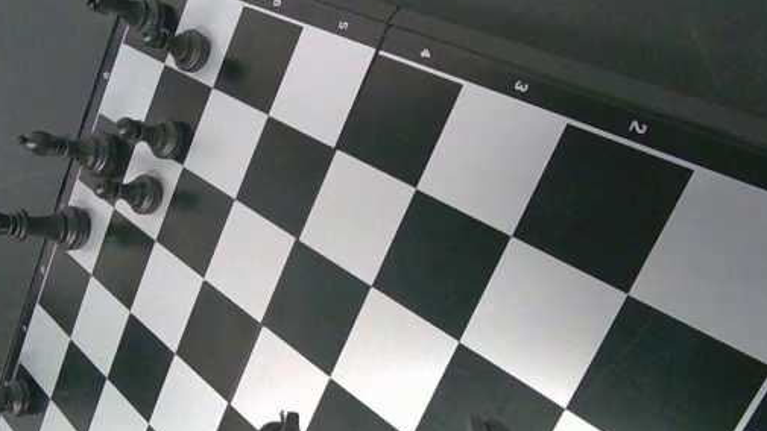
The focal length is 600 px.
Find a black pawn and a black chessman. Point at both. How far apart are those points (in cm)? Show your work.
Black pawn: pixel (164, 135), depth ≈ 22.2 cm
Black chessman: pixel (70, 226), depth ≈ 24.9 cm
Difference in the image plane ≈ 5.9 cm
Depth difference = 24.9 - 22.2 = 2.7 cm
Total distance = √(difference in the image plane² + depth difference²) = √(5.9² + 2.7²) = 6.5 cm
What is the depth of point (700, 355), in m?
0.13
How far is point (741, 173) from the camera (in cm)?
12.7
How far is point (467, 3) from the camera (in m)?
0.18
